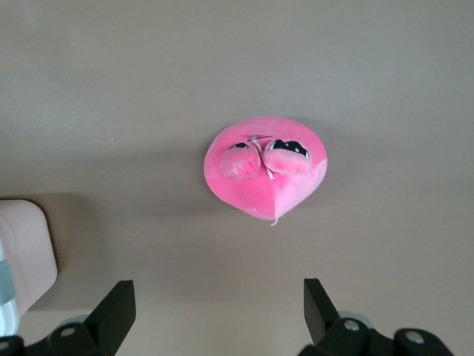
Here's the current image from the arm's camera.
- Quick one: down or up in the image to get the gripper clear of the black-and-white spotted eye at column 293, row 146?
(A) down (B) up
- A
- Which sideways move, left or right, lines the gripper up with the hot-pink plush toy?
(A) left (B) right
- B
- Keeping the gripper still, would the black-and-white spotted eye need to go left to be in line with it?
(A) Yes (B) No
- A
